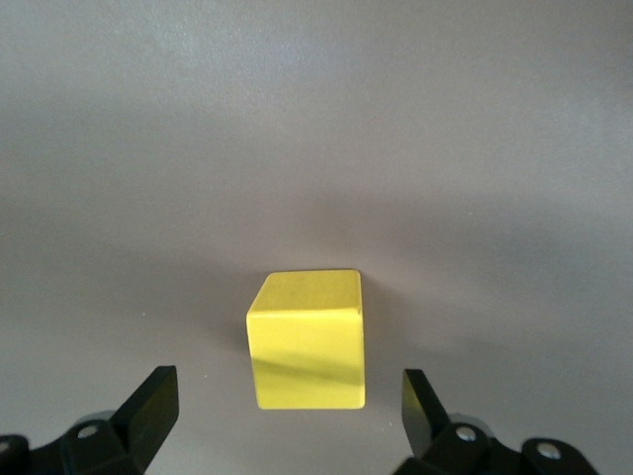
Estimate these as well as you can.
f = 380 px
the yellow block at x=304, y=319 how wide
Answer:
Roughly 4.8 centimetres.
